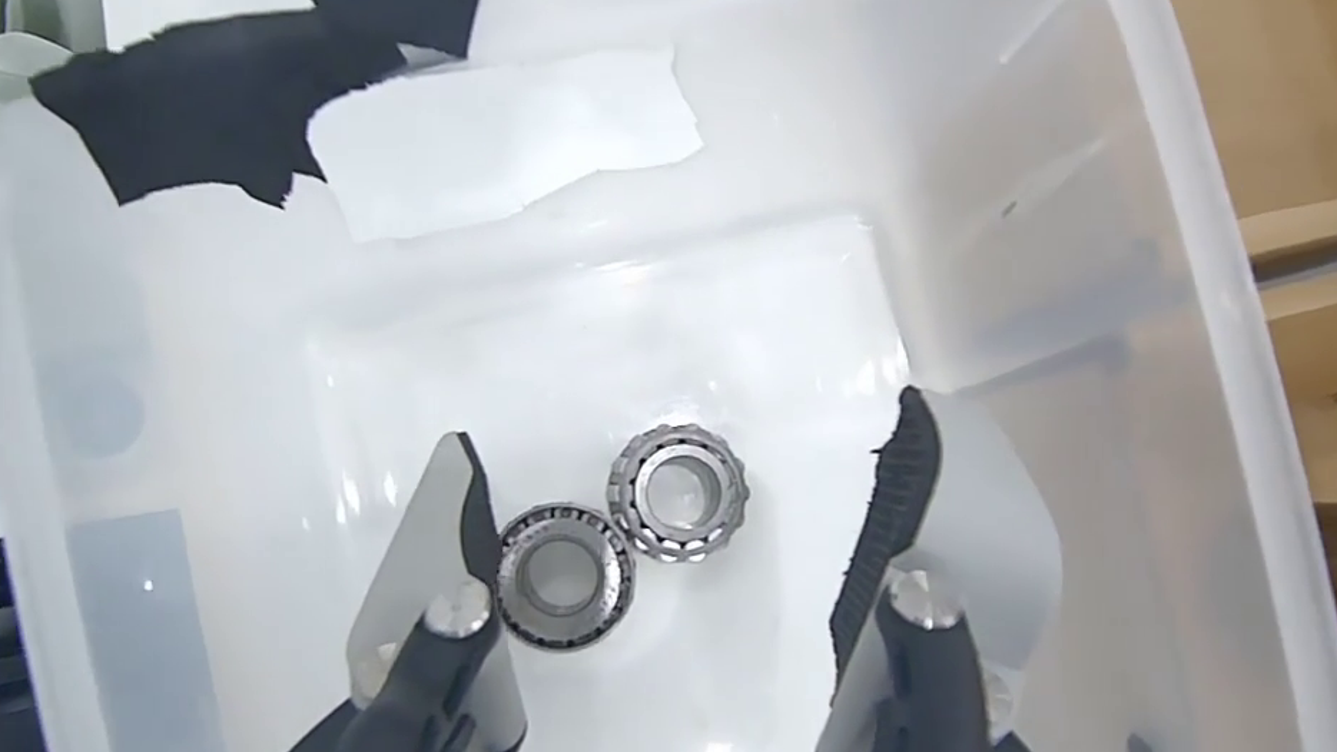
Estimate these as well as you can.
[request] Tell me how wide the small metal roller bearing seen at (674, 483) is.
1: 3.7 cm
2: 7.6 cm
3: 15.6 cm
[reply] 1: 3.7 cm
